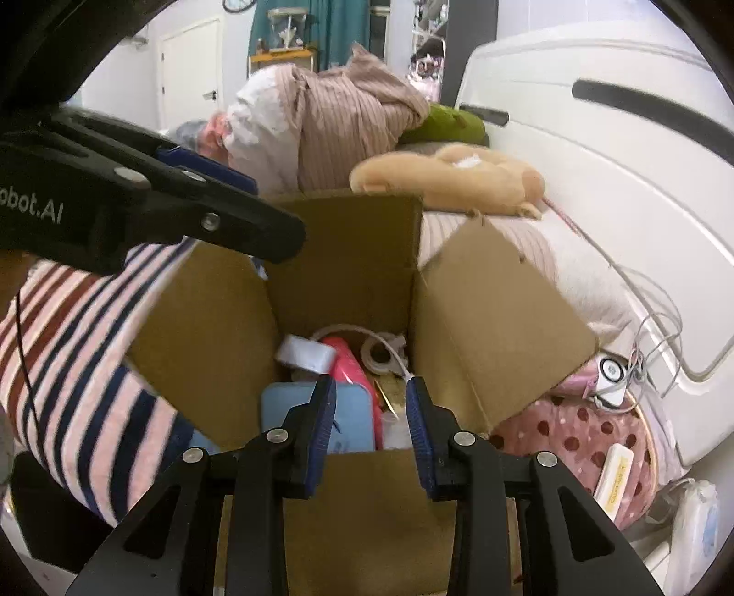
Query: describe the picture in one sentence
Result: A black two-jaw gripper is held over an open cardboard box of small items, with a bed and bedding behind it.
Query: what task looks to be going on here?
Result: The gripper seems to be reaching into an open cardboard box to pick up or place an item.
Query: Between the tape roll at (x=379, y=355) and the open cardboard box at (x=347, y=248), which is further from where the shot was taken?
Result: tape roll
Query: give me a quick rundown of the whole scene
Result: A black gripper hangs over an open cardboard box holding a light blue item, a bright pink object, a white roll and other small things. Around it are striped bedding, a tan plush toy and a white headboard with loose cables nearby. A white door and teal curtains are visible at the back of the room.
